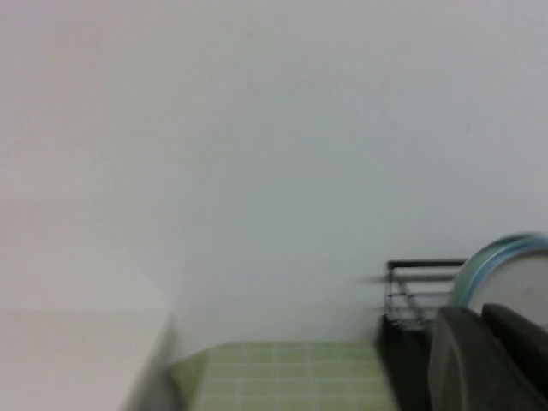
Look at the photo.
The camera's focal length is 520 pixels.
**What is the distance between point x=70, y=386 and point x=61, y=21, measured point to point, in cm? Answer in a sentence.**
The segment joining point x=70, y=386 and point x=61, y=21 has a length of 49.1 cm.

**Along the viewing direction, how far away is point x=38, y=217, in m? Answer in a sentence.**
Point x=38, y=217 lies at roughly 0.800 m from the camera.

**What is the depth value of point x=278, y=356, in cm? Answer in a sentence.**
From the viewpoint of this photo, point x=278, y=356 is 83.6 cm away.

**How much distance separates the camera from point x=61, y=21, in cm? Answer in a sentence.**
Point x=61, y=21 appears at a camera distance of 71.6 cm.

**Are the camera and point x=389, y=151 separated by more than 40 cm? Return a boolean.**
True

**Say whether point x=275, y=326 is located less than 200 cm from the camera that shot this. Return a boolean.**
True

